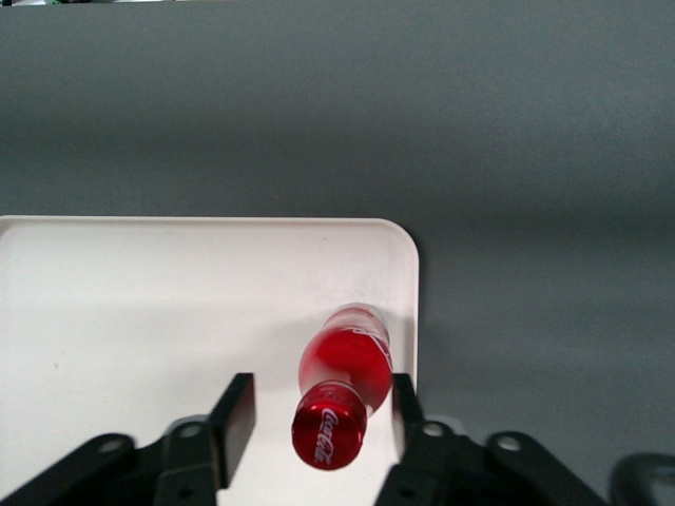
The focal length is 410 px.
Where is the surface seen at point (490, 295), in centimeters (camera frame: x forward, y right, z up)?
(32.3, 11.8, -3.4)

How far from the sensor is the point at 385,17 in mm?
330

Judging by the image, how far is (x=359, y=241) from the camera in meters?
0.330

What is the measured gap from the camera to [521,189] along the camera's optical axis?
1.056 ft

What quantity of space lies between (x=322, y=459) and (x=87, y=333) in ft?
0.964

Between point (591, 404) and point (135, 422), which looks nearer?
point (591, 404)

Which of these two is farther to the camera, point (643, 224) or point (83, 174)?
point (83, 174)

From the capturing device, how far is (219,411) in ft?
0.396

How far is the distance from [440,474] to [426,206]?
262 millimetres

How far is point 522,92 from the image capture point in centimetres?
32.2

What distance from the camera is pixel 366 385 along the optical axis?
0.626ft

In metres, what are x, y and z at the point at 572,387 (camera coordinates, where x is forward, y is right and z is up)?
(0.318, 0.181, -0.106)

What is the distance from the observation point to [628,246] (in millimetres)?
316

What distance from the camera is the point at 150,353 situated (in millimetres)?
342

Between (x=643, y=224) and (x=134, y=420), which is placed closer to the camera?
(x=643, y=224)

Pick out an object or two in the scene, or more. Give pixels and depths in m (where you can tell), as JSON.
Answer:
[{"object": "cream-pink tray", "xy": [158, 317], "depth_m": 0.342}, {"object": "coke bottle", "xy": [343, 374]}]

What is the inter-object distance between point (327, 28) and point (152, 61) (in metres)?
0.151

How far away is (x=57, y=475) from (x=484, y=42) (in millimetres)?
367
